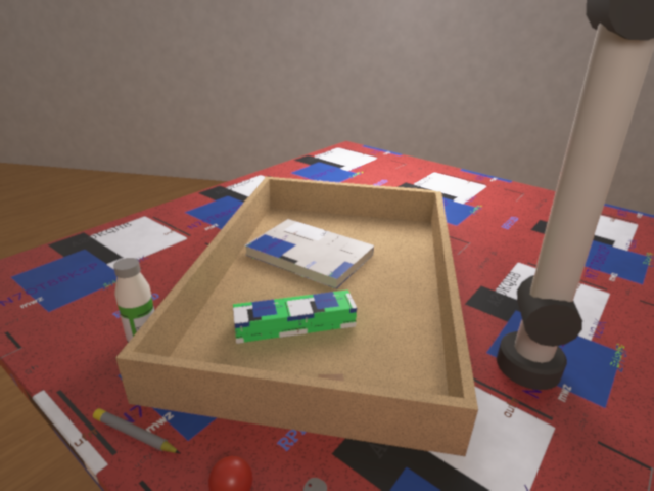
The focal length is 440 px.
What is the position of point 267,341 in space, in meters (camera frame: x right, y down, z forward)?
(-0.087, 0.138, 0.634)

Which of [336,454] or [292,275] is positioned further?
[292,275]

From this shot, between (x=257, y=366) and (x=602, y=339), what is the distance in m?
0.515

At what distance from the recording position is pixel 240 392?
0.492 m

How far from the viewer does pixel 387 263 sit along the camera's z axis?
0.830 metres

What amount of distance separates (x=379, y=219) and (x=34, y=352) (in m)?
0.686

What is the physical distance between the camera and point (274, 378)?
47.6 cm

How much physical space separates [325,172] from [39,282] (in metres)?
0.764

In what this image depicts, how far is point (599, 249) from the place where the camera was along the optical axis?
0.905 m

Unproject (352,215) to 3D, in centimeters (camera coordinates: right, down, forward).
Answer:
(5.8, -7.0, 101.2)

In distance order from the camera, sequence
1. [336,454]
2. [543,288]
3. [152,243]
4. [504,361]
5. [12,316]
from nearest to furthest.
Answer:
[336,454], [543,288], [504,361], [12,316], [152,243]

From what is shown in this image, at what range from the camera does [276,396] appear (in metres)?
0.486

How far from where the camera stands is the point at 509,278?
0.799m

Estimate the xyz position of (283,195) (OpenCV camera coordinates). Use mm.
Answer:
(-101, -115, 1018)

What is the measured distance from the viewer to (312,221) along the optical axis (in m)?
0.979

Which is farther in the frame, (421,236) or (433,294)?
(421,236)

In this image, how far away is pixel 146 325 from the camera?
21.56 inches

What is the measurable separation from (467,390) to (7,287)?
0.744 metres

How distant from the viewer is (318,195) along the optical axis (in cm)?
100.4

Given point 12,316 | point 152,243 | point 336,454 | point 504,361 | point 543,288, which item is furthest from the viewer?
point 152,243

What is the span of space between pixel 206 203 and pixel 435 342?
2.172ft

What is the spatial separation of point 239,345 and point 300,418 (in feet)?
0.553
